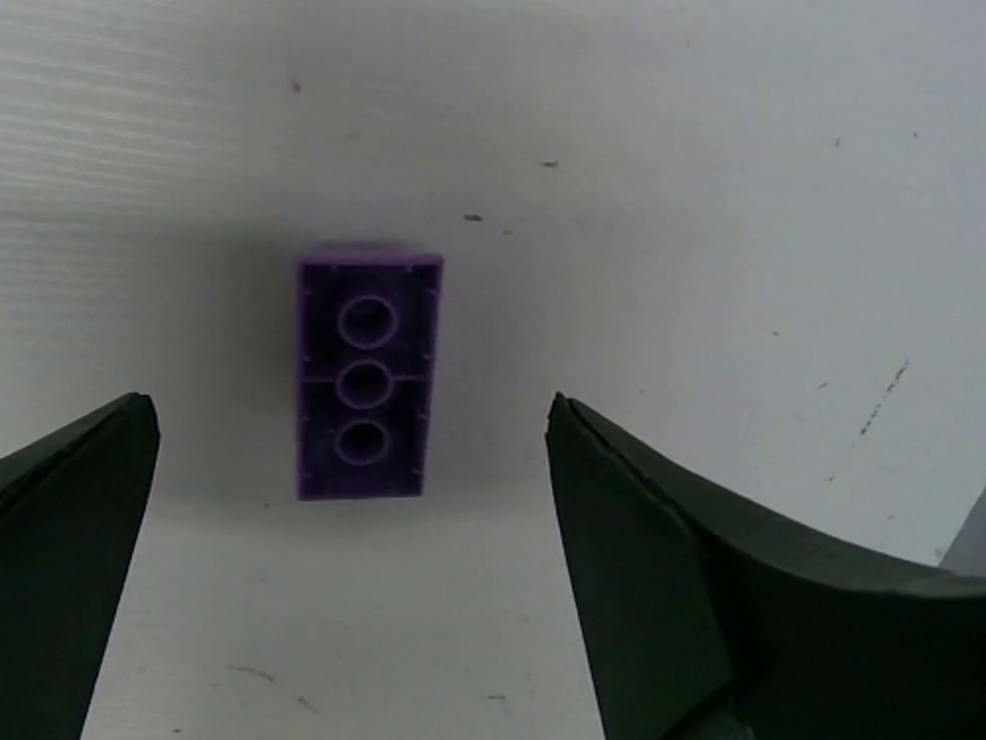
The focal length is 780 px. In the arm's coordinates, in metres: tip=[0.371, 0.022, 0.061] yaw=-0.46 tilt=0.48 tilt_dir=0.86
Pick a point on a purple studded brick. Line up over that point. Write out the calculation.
Purple studded brick: pixel (367, 371)
Spot straight below the gripper: (339, 351)
Offset right in the image ≈ 0.006 m
Offset up in the image ≈ -0.006 m
Image right, in the arm's axes = (cos(yaw), sin(yaw)) = (cos(-0.46), sin(-0.46)) = (0.896, -0.444)
Image up, in the arm's axes = (-sin(yaw), cos(yaw)) = (0.444, 0.896)
Move = offset right × image right + offset up × image up = 0.006 × (0.896, -0.444) + (-0.006) × (0.444, 0.896) = (0.003, -0.008) m
New position = tip + move = (0.371, 0.022) + (0.003, -0.008) = (0.374, 0.014) m
Length of the move = √(0.003² + (-0.008)²) = 0.009 m
Lined up already (within 0.02 m)? 0.009 < 0.02, so yes
